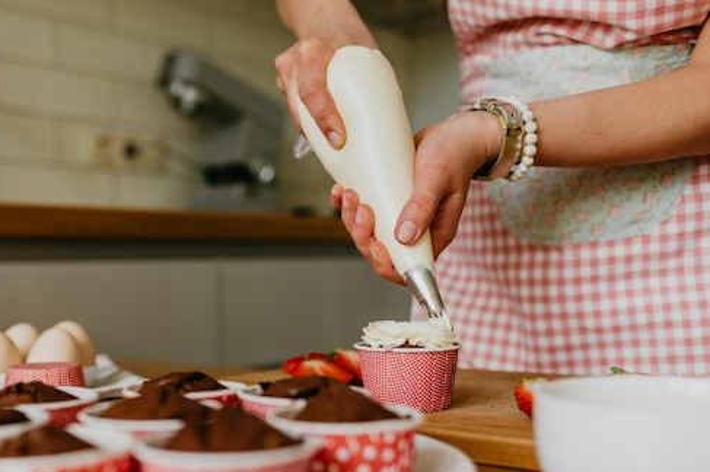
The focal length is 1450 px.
<question>How distant is the white frosting swirl at (408,334) from the piping bag at (376,160), in meters? Format: JSON</question>
<answer>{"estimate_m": 0.123}</answer>
<question>Quick sanity check: the piping bag at (376,160) more than 2 meters out from the camera? Format: JSON</question>
<answer>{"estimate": false}</answer>
<question>distance camera the white pearl bracelet at (527,142)
Give it in meters. Format: JSON</question>
<answer>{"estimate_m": 1.049}</answer>
<question>Can you tell how far the frosted cupcake at (410,363) is from the camera, in meters? Format: JSON</question>
<answer>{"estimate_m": 0.927}</answer>
<question>the depth at the white frosting swirl at (408,334), in meters? Format: JSON</question>
<answer>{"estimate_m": 0.949}</answer>
